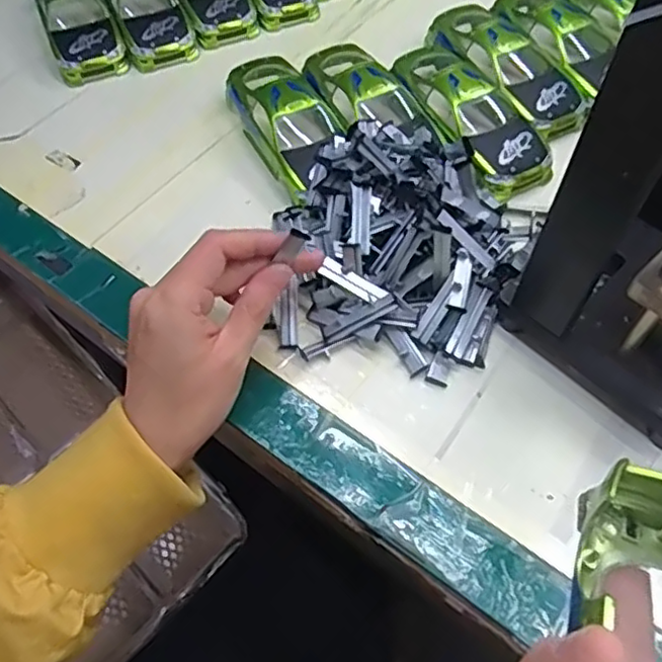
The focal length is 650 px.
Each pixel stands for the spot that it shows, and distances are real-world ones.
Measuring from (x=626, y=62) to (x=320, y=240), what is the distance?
0.570ft

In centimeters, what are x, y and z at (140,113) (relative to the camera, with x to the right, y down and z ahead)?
(-13.5, -15.4, 44.8)

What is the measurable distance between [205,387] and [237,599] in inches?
13.52

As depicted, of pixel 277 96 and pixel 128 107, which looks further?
pixel 128 107

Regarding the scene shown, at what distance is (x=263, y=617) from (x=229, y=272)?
0.386m

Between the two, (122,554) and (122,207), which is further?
(122,207)

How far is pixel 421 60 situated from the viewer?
44.2 cm

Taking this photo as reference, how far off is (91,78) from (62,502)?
31.6 cm

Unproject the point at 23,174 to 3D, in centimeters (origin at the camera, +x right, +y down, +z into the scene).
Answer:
(-20.0, -10.2, 41.2)

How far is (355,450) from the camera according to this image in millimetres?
319

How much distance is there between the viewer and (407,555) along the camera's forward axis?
293 mm

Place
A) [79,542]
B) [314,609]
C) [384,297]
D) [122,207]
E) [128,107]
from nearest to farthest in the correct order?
[79,542]
[384,297]
[122,207]
[128,107]
[314,609]

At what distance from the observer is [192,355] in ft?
0.931

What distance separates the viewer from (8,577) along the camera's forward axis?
27.8cm

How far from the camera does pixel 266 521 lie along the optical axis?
0.578 m

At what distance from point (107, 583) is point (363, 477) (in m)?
0.133

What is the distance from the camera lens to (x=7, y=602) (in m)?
0.270

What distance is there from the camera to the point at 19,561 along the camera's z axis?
28.1 centimetres

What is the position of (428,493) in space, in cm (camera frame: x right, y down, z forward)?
(4.4, 7.4, 30.6)

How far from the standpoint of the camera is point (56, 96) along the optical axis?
17.80 inches

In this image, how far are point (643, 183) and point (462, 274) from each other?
0.109 m

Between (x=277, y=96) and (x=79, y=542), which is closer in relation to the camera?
(x=79, y=542)

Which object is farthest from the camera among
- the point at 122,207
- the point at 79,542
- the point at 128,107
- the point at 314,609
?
the point at 314,609
